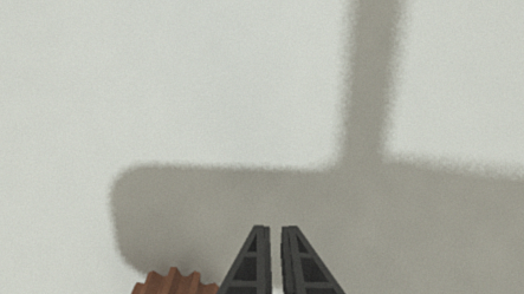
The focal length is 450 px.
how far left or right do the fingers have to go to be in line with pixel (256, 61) 0.007 m to the left, roughly.
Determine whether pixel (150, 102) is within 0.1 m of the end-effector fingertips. Yes
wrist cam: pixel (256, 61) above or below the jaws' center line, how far 0.056 m up in the tool frame.
